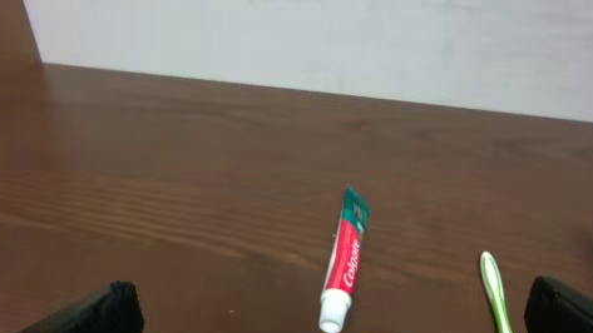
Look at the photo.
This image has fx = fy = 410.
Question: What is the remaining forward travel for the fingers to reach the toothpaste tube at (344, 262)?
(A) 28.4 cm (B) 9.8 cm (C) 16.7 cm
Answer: C

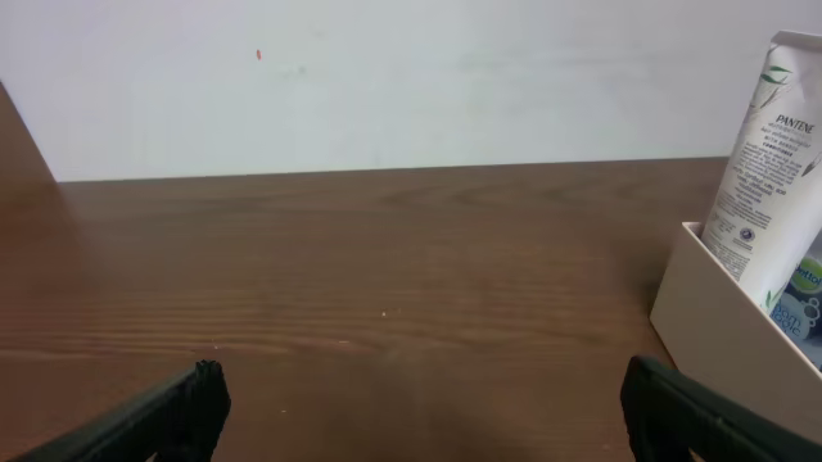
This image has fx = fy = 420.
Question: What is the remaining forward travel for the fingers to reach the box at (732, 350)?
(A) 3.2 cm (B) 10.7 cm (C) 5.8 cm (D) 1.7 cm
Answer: B

